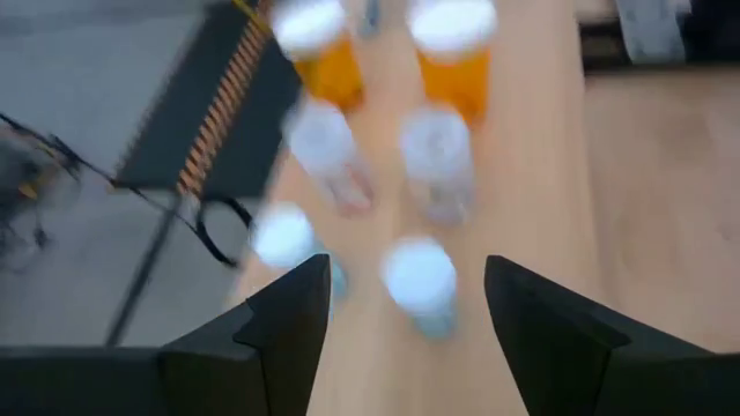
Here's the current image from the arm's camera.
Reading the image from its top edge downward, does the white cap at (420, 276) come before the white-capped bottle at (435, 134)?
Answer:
no
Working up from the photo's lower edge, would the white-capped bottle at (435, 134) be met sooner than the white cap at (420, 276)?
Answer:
no
